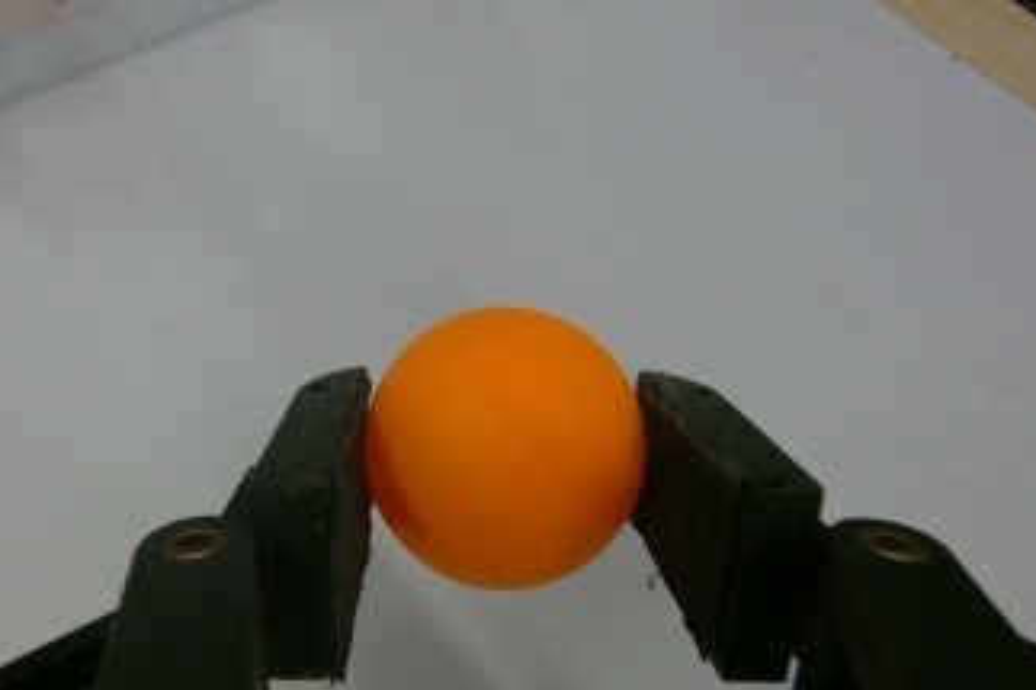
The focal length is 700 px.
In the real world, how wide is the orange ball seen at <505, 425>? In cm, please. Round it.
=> 4 centimeters
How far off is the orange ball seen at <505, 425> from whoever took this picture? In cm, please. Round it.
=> 8 centimeters
